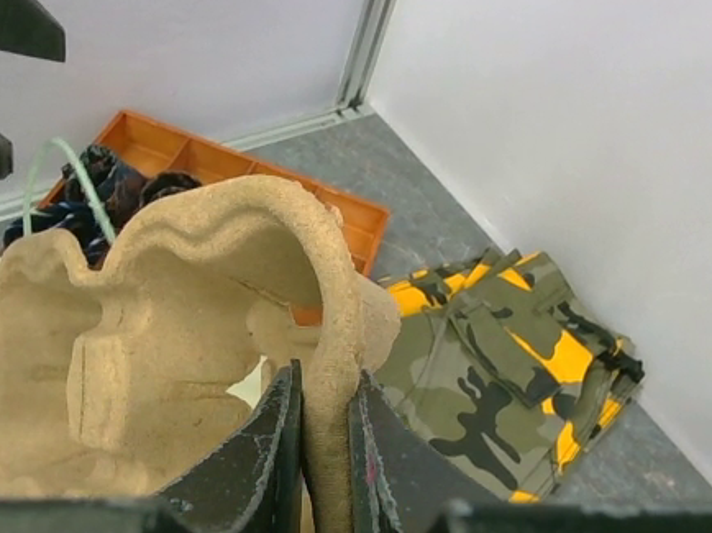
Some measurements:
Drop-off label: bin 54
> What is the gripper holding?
It is gripping the edge of a tan moulded pulp tray.
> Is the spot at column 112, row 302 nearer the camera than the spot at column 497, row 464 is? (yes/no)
Yes
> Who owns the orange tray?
Can't tell from the photo
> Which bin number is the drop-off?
Bin 54
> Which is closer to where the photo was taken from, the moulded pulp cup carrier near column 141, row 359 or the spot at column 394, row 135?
moulded pulp cup carrier near column 141, row 359
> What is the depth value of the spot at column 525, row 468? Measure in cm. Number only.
62.1
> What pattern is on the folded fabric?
Camouflage
